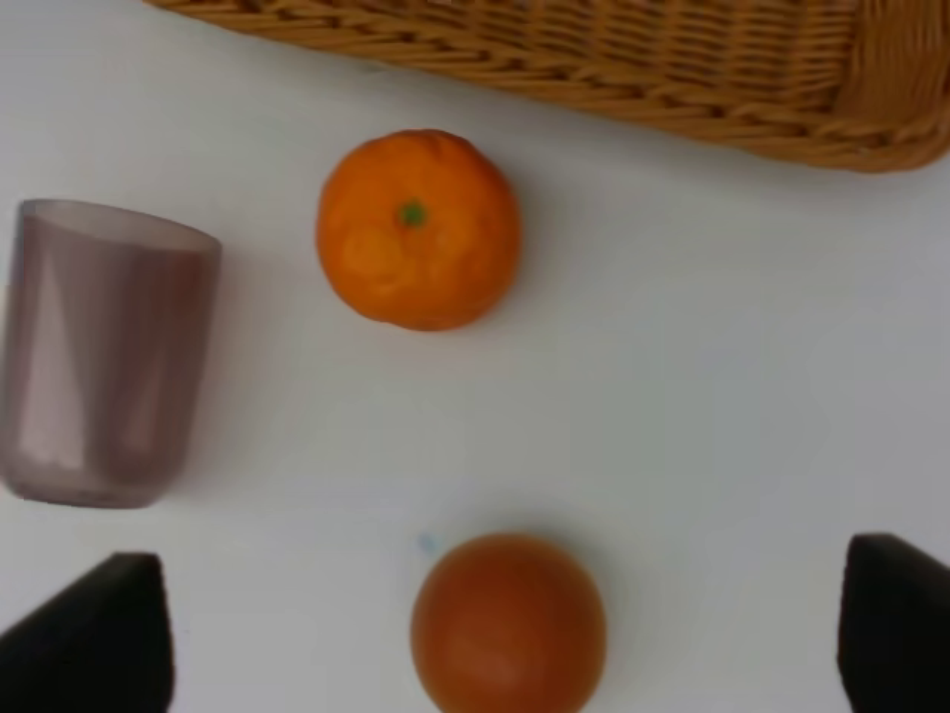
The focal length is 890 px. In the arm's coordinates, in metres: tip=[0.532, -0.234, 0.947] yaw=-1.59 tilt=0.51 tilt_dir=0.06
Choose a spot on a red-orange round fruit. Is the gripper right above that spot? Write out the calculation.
Red-orange round fruit: at (509, 624)
Going straight down, the gripper lands at: (513, 510)
Error right in the image: about -0.002 m
Error up in the image: about -0.032 m
Image right, in the arm's axes = (cos(yaw), sin(yaw)) = (cos(-1.59), sin(-1.59)) = (-0.019, -1.000)
Image up, in the arm's axes = (-sin(yaw), cos(yaw)) = (1.000, -0.019)
Move = error right * image right + error up * image up = -0.002 * (-0.019, -1.000) + (-0.032) * (1.000, -0.019) = (-0.032, 0.003) m
Goal = tip + move = (0.532, -0.234) + (-0.032, 0.003) = (0.500, -0.231) m
Length of the move = sqrt((-0.032)^2 + 0.003^2) = 0.032 m
Lined up (within 0.02 m)? 0.032 >= 0.02, so no
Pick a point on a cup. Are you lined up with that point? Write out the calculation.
Cup: at (110, 297)
Going straight down, the gripper lands at: (513, 510)
Error right in the image: about -0.132 m
Error up in the image: about 0.073 m
Image right, in the arm's axes = (cos(yaw), sin(yaw)) = (cos(-1.59), sin(-1.59)) = (-0.019, -1.000)
Image up, in the arm's axes = (-sin(yaw), cos(yaw)) = (1.000, -0.019)
Move = error right * image right + error up * image up = -0.132 * (-0.019, -1.000) + 0.073 * (1.000, -0.019) = (0.076, 0.131) m
Goal = tip + move = (0.532, -0.234) + (0.076, 0.131) = (0.608, -0.103) m
Length of the move = sqrt(0.076^2 + 0.131^2) = 0.151 m
Lined up (within 0.02 m)? 0.151 >= 0.02, so no
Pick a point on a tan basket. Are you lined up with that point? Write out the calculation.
Tan basket: at (820, 82)
Going straight down, the gripper lands at: (513, 510)
Error right in the image: about 0.115 m
Error up in the image: about 0.156 m
Image right, in the arm's axes = (cos(yaw), sin(yaw)) = (cos(-1.59), sin(-1.59)) = (-0.019, -1.000)
Image up, in the arm's axes = (-sin(yaw), cos(yaw)) = (1.000, -0.019)
Move = error right * image right + error up * image up = 0.115 * (-0.019, -1.000) + 0.156 * (1.000, -0.019) = (0.154, -0.118) m
Goal = tip + move = (0.532, -0.234) + (0.154, -0.118) = (0.686, -0.352) m
Length of the move = sqrt(0.154^2 + (-0.118)^2) = 0.194 m
Lined up (within 0.02 m)? 0.194 >= 0.02, so no
